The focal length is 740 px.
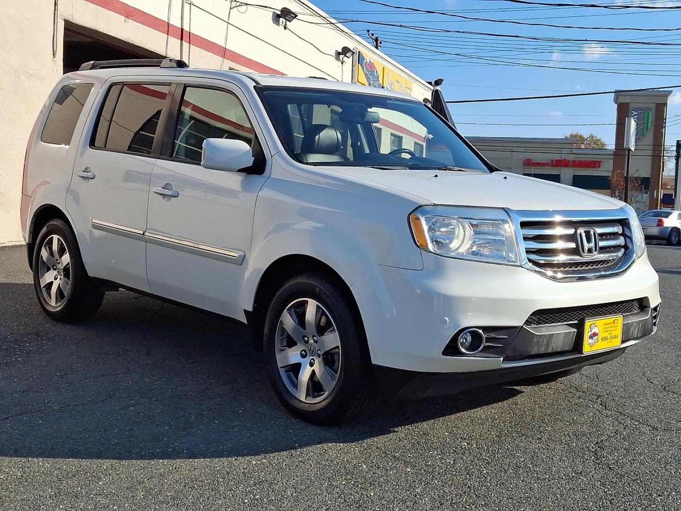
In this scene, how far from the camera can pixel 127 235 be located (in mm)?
4969

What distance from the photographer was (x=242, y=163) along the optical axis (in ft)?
13.5

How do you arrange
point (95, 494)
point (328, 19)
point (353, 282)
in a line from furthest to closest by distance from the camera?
point (328, 19)
point (353, 282)
point (95, 494)

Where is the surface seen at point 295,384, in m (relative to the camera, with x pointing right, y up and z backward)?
(-0.24, -0.69, -3.94)

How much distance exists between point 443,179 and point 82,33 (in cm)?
1006

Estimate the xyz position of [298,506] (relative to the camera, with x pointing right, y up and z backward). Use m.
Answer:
(-0.17, -0.99, -2.92)

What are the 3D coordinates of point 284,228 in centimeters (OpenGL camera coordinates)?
(-30, 15, -394)

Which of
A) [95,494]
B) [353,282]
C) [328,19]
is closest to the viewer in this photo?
[95,494]

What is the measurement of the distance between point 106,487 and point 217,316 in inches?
61.9

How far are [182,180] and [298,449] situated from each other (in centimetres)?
192

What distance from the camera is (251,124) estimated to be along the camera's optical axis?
4418 millimetres

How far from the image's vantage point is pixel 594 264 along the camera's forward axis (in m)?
3.73

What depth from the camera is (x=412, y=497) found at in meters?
3.01

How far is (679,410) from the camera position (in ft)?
13.9

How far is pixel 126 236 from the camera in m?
4.98

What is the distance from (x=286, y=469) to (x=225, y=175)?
72.5 inches

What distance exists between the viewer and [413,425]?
388cm

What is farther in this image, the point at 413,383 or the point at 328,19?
the point at 328,19

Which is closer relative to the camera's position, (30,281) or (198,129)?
(198,129)

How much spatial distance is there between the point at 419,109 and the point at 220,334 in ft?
7.63

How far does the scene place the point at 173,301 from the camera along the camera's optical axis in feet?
15.6

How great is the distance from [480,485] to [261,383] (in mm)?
1786
